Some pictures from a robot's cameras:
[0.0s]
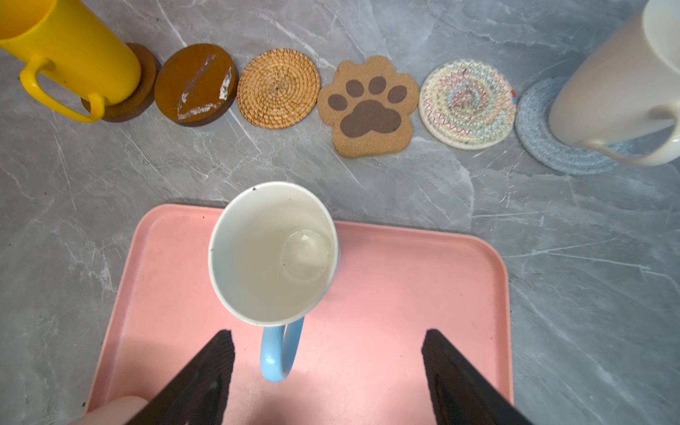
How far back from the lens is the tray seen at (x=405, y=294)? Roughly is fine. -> 9in
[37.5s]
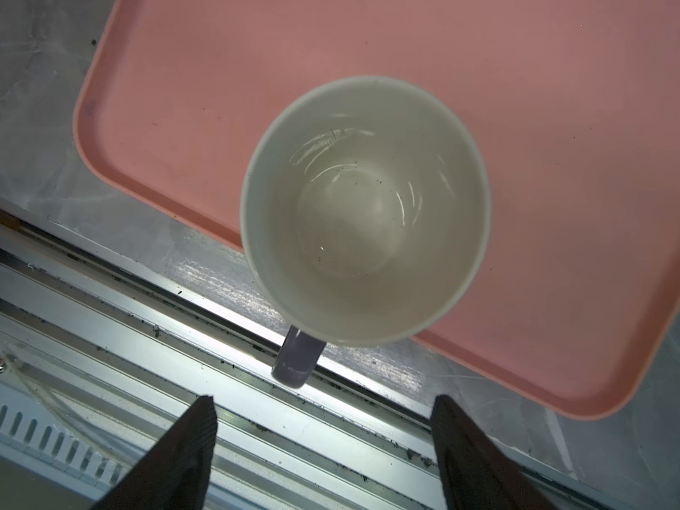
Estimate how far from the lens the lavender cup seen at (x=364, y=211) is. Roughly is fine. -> 7in
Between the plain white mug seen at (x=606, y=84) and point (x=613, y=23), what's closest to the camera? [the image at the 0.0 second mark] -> The plain white mug seen at (x=606, y=84)
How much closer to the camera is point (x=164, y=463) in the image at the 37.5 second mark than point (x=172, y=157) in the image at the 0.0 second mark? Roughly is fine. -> 9in
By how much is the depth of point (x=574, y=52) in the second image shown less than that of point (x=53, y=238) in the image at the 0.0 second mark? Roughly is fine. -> 4in
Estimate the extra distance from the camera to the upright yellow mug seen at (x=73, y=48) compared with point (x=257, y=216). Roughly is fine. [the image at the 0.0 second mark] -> 2in
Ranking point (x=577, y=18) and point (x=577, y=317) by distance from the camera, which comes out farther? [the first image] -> Point (x=577, y=18)
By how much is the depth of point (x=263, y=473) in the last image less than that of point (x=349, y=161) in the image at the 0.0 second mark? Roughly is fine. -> 3in
